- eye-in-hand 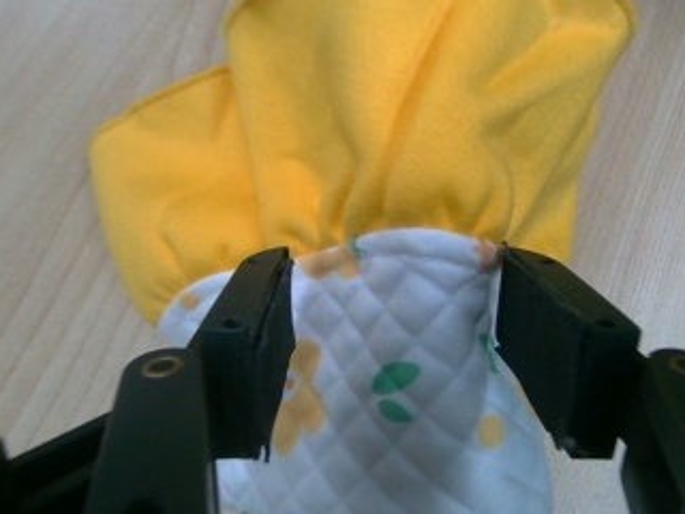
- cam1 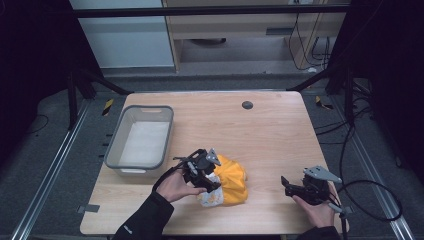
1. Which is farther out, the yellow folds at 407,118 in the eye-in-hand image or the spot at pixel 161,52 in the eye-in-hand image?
The spot at pixel 161,52 in the eye-in-hand image.
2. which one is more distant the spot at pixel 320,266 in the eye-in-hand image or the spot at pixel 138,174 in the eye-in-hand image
The spot at pixel 138,174 in the eye-in-hand image.
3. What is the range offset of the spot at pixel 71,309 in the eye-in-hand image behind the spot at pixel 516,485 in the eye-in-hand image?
3.6 inches.
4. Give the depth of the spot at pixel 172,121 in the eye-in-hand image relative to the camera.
6.1 inches.
